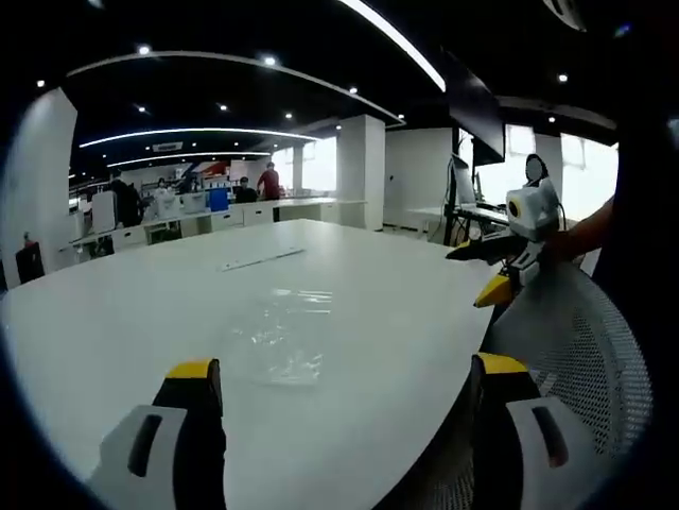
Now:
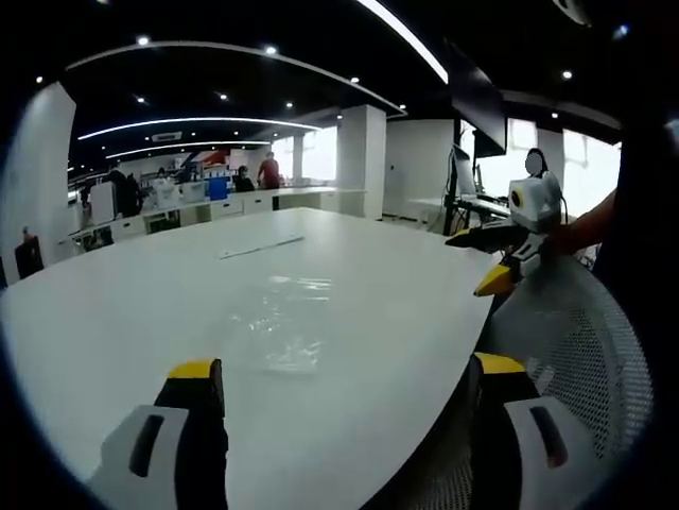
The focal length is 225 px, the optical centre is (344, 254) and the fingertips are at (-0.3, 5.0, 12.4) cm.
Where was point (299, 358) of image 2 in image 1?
[302, 371]
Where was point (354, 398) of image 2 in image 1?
[356, 410]
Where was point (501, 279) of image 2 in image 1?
[501, 289]
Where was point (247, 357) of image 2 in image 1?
[249, 370]
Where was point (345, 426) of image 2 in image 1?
[346, 436]
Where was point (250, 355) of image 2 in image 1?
[252, 368]
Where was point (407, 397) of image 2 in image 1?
[408, 409]
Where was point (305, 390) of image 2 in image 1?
[306, 402]
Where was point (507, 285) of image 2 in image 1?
[507, 294]
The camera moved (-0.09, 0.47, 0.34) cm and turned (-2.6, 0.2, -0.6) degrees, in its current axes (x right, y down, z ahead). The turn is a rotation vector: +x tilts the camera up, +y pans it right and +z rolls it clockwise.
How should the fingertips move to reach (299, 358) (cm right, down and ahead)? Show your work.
Same point in image 1: (302, 371)
Lens distortion: too large to triangulate
Depth by eye ≈ 25.2 cm
Right of the camera ≈ -5.5 cm
Down from the camera ≈ 12.8 cm
From the fingertips = (right, down, depth) − fingertips = (-5.5, 12.8, 25.2) − (-0.3, 5.0, 12.4) = (-5.2, 7.8, 12.8) cm
Would the fingertips close on that exact spot? no
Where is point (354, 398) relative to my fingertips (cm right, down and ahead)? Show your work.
Same point in image 1: (356, 410)
Lens distortion: too large to triangulate
Depth by eye ≈ 19.8 cm
Right of the camera ≈ 1.0 cm
Down from the camera ≈ 14.9 cm
From the fingertips = (right, down, depth) − fingertips = (1.0, 14.9, 19.8) − (-0.3, 5.0, 12.4) = (1.3, 9.9, 7.4) cm
Would the fingertips close on that exact spot? no
